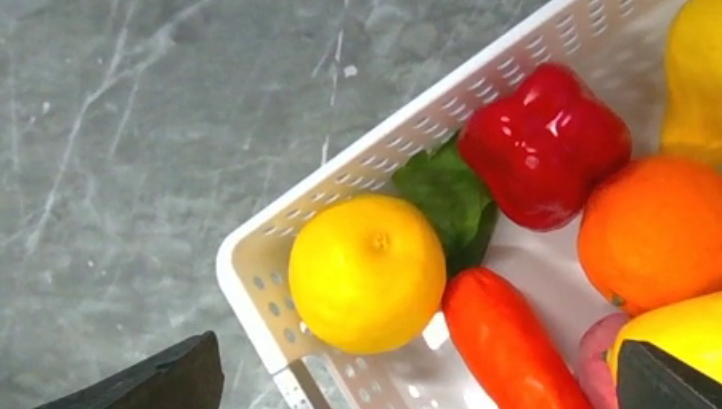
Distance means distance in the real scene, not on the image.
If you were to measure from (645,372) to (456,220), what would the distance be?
9.43 inches

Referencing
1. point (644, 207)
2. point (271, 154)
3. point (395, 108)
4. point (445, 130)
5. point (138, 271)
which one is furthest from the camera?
point (138, 271)

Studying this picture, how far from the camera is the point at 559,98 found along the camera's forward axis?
10.91 inches

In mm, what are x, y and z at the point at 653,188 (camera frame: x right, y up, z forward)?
(122, 7, 279)

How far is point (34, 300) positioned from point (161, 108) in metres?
0.156

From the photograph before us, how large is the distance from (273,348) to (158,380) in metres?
0.205

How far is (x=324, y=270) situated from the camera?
1.037 ft

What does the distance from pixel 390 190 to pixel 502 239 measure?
0.213 ft

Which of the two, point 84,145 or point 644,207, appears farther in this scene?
point 84,145

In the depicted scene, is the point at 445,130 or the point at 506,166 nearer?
the point at 506,166

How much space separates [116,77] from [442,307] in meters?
0.252

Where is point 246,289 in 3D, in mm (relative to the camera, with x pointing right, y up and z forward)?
(-52, -40, 329)

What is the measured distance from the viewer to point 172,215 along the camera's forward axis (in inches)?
17.32

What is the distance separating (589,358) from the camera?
0.304 meters

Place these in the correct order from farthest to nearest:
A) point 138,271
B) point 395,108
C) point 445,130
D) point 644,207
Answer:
point 138,271, point 395,108, point 445,130, point 644,207

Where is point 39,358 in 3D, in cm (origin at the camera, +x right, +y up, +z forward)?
(-21.0, -10.2, 47.7)

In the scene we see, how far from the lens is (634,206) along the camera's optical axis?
27.9 cm

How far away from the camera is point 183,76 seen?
436mm

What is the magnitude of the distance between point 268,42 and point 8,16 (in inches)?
7.20

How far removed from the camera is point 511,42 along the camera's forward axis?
0.284 meters

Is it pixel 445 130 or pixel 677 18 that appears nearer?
pixel 677 18

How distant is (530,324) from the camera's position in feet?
1.023

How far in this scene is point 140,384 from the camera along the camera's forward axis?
0.115 metres
